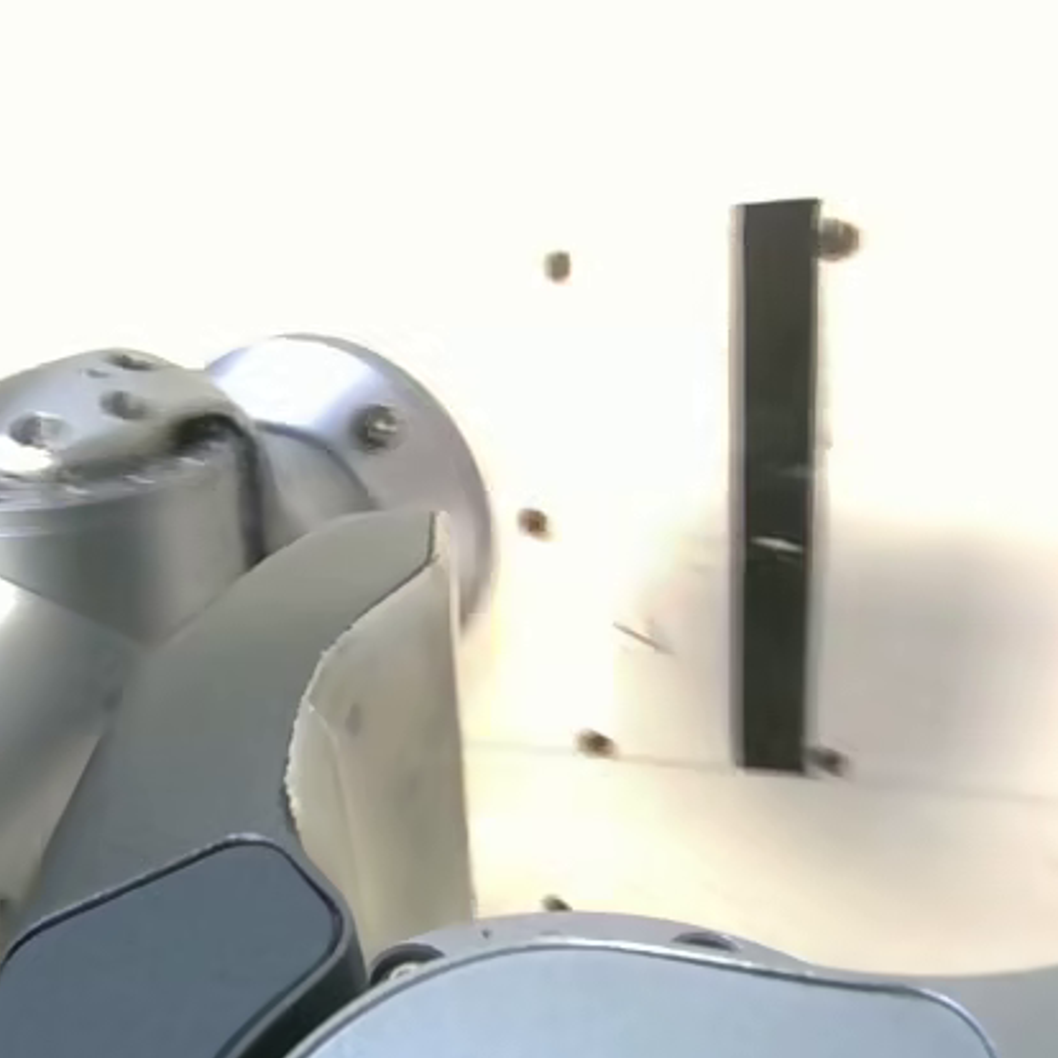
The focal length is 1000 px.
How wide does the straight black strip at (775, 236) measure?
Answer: About 19 millimeters.
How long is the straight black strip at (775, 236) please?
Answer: About 148 millimeters.
